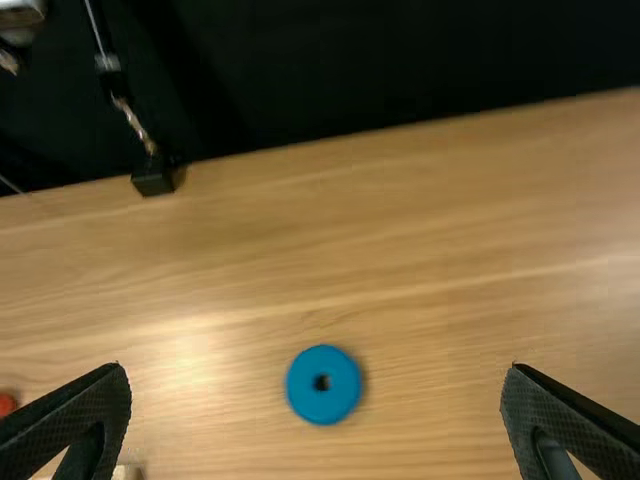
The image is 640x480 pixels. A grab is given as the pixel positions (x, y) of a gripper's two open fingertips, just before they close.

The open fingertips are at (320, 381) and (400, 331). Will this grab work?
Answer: No

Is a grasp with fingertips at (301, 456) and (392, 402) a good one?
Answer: No

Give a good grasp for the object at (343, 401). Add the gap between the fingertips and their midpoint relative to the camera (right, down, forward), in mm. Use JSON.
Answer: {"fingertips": [[281, 411], [366, 361]], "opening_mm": 88, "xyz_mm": [10, 130, 348]}

